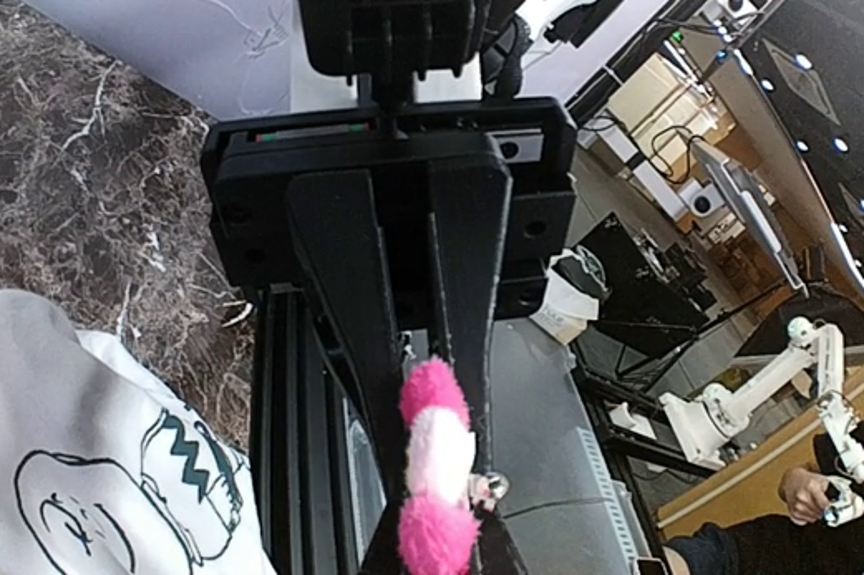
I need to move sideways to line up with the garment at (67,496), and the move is 134 mm to the left.
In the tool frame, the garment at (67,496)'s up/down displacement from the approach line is 76 mm down.
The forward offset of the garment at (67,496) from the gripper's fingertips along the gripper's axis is 50 mm.
